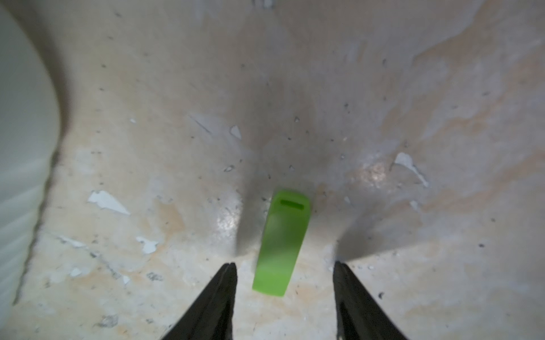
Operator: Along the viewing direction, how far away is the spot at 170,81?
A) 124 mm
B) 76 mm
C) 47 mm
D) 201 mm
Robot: B)
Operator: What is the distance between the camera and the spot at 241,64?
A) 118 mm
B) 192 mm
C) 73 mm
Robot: C)
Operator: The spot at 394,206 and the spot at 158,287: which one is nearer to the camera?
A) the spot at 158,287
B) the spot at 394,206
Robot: B)
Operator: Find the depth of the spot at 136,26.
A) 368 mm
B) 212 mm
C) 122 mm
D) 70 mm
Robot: D)
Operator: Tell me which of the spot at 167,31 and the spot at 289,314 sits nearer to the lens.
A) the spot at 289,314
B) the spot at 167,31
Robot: B)
